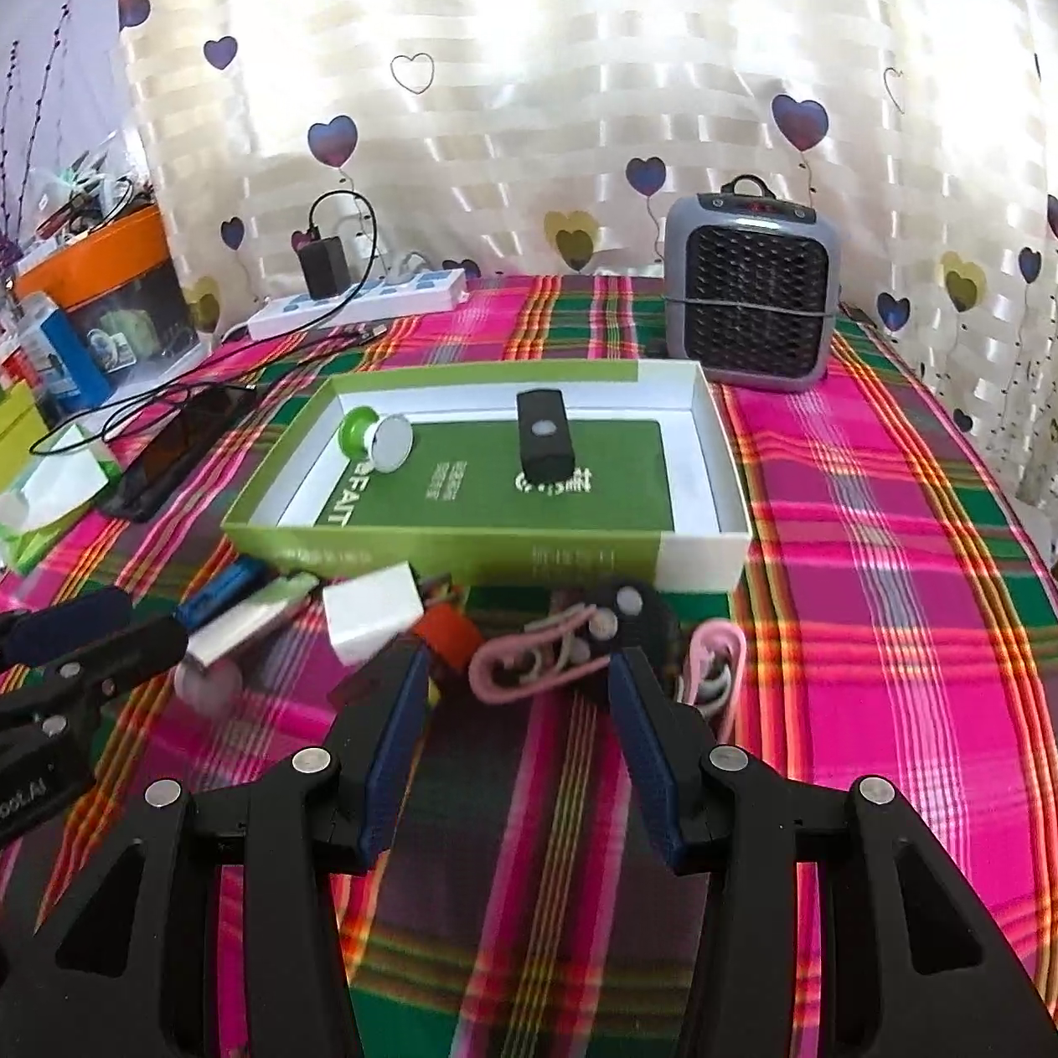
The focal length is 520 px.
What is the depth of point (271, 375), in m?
0.431
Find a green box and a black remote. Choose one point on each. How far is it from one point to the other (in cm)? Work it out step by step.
Green box: pixel (710, 503), depth ≈ 24.3 cm
Black remote: pixel (543, 424), depth ≈ 27.0 cm
Offset across the image ≈ 9.3 cm
Depth offset = 27.0 - 24.3 = 2.7 cm
Total distance = sqrt(offset across the image^2 + depth offset^2) = sqrt(9.3^2 + 2.7^2) = 9.7 cm
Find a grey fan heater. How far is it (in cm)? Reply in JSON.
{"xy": [752, 265], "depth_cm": 26.6}
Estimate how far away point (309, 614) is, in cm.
22.2
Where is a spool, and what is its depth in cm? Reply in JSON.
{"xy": [380, 439], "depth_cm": 27.8}
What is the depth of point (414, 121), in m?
0.418
